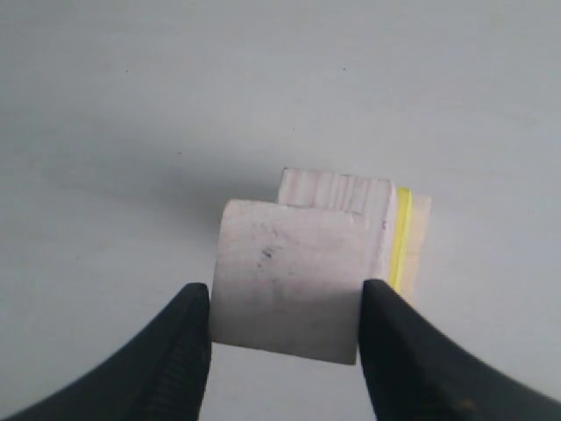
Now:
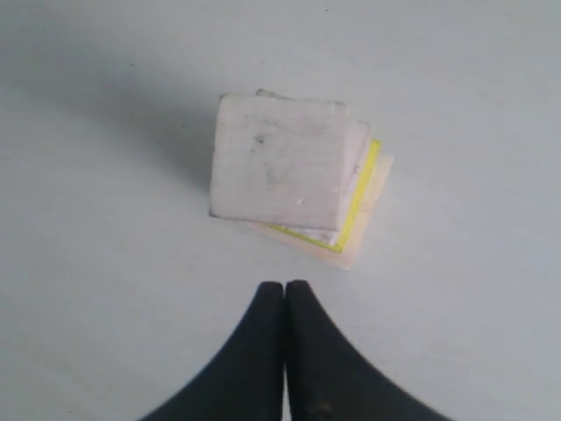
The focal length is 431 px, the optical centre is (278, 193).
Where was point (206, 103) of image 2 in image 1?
[245, 176]
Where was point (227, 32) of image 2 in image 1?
[254, 109]
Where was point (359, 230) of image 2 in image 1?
[408, 275]
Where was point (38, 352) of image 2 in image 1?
out of view
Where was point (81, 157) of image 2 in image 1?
[141, 245]
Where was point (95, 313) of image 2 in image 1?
hidden
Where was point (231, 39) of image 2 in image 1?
[258, 115]
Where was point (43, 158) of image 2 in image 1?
[109, 251]
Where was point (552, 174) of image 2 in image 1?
out of view
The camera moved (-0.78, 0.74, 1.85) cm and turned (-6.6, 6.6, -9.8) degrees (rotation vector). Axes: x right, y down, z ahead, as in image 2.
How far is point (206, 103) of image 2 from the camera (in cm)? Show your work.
Same point in image 1: (245, 176)
Lens distortion: small
Without the rotation = (245, 176) rotated by (6.6, -6.6, 9.8) degrees = (202, 115)
Parallax in y = 115 - 103 = 12 px
Pixels from centre = 115 - 193 = -78 px
Depth = (focal length * move down - pixels from centre * move ahead) / parallax = (431 * 0.74 - (-78) * 1.85) / 12 = (318.94 - (-144.3)) / 12 = 463.24 / 12 = 38.6 cm
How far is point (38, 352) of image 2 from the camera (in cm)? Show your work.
Same point in image 1: out of view, so can't triangulate
Estimated depth ~ 38.5 cm
